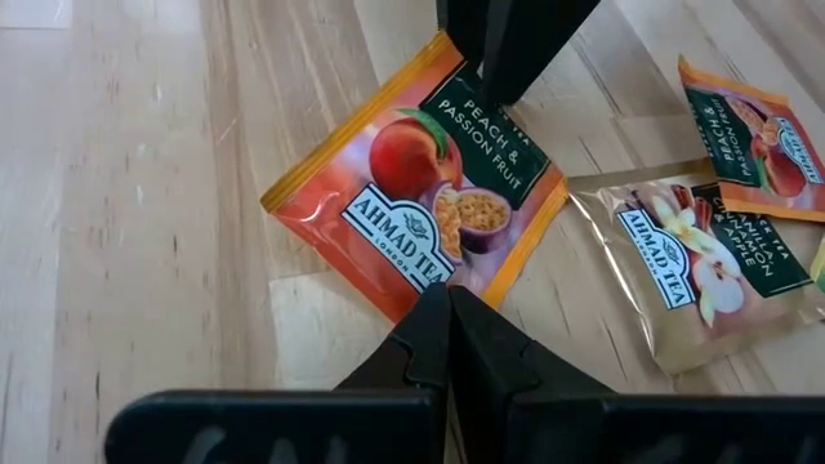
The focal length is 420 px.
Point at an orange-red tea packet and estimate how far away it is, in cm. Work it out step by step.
Location: (414, 155)
Edge pixels: (352, 118), (507, 287)
Size in pixels = √((507 − 352)² + (287 − 118)²) = 229 px
Real size ≈ 6.4 cm
Depth = focal length × real size / size in pixels = 420 × 6.4 / 229 = 11.7 cm
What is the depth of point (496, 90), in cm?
11.8
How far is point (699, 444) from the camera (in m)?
0.036
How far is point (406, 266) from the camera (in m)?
0.110
